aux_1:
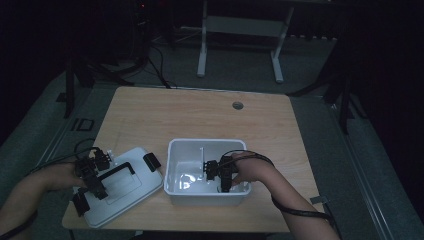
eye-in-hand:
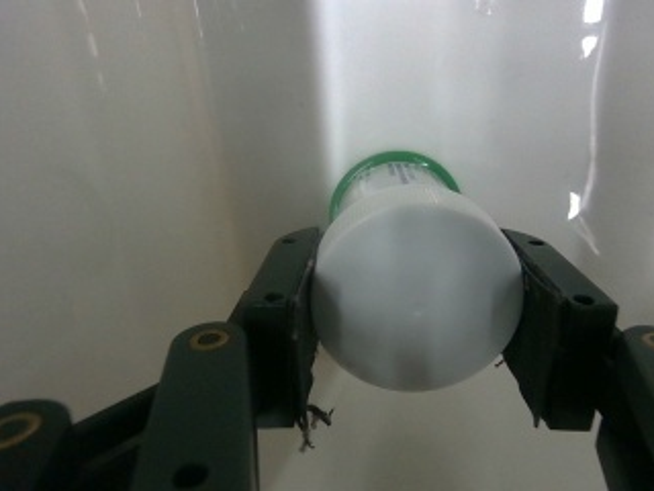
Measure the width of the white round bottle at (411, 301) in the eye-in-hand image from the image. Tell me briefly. 3.9cm, roughly.
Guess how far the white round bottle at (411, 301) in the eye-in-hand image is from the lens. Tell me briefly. Close to 8.2cm.
